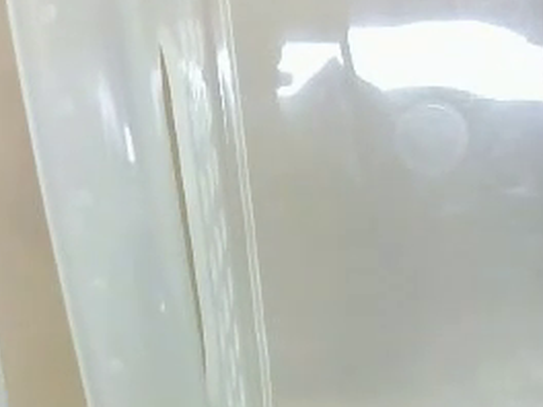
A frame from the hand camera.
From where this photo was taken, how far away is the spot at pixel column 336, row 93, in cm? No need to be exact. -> Maybe 20 cm.
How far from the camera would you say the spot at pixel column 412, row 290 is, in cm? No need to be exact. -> I'd say 21 cm.
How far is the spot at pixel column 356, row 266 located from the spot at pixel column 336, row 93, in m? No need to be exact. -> 0.05 m or so.
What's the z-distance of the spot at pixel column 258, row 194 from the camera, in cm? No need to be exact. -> It's about 20 cm away.
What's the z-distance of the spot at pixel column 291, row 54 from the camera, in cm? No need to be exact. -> Around 20 cm.
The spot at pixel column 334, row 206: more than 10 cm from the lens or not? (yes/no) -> Yes.
